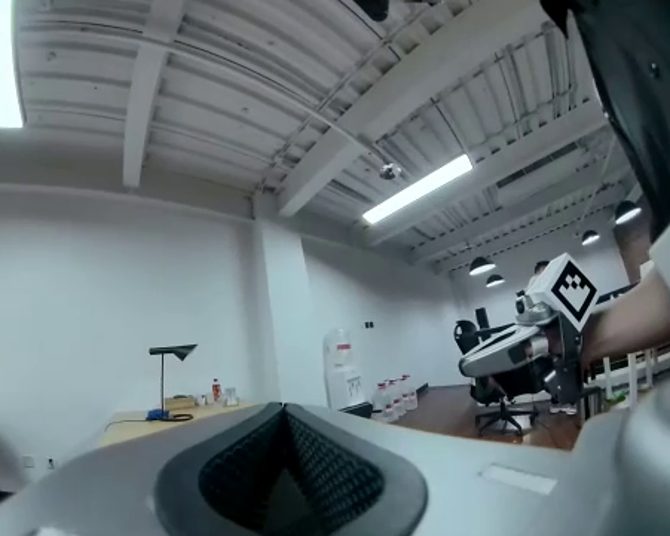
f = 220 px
Prompt: How far off is the point at [214, 235] from whoever took this picture?
Response: 2.1 meters

Prompt: Taking depth into account, what's the distance between the point at [409, 406] and the point at [161, 256]?
Response: 3.7 meters

Prompt: Let me know whether the point at [409, 406] is farther from the camera than 6 meters.
Response: Nope

Prompt: How far away from the viewer does the point at [431, 376] sit?
Response: 4.5 meters

